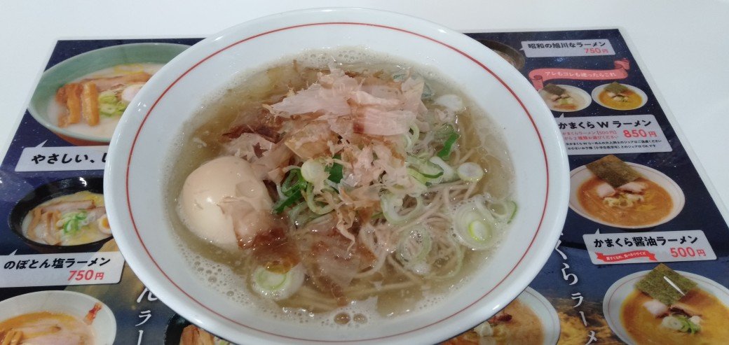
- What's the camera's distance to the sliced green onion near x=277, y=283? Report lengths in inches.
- Around 9.4 in.
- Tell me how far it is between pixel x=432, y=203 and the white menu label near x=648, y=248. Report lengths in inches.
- ~4.6 in
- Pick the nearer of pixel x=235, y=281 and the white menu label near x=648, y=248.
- Closer: pixel x=235, y=281
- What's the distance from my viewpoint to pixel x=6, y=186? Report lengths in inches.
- About 11.7 in.
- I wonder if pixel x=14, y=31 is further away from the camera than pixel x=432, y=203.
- yes
